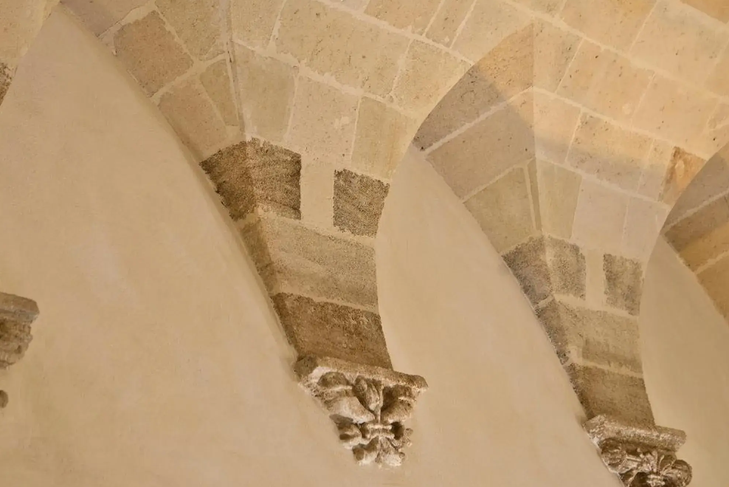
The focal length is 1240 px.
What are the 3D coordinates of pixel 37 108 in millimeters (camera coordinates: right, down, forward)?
(-867, -357, 3253)

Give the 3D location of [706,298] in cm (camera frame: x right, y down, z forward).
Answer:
(145, 23, 534)

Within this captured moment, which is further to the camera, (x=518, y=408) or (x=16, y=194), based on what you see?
(x=518, y=408)

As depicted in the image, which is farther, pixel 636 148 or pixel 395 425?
pixel 636 148

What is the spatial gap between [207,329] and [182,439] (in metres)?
0.37

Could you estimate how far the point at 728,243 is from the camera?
5215 millimetres

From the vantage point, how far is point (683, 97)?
4.67 metres

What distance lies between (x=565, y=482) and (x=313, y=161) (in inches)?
51.3

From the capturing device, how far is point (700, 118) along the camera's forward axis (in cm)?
476

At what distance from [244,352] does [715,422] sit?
227 cm

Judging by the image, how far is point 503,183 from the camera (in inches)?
175

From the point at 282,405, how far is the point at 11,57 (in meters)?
1.15

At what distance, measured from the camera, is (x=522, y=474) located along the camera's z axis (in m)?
3.85

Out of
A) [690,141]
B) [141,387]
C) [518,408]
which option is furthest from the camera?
[690,141]

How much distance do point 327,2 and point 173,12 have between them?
0.48 metres

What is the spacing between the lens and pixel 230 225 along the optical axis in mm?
3552

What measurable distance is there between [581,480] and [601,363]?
51cm

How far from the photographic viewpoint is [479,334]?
4133 mm

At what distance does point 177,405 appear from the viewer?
119 inches

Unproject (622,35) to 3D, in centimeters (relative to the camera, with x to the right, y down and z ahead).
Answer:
(90, -73, 439)

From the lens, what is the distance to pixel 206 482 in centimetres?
295

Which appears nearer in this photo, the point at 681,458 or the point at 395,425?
the point at 395,425

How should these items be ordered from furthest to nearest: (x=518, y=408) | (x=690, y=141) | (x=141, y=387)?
(x=690, y=141), (x=518, y=408), (x=141, y=387)
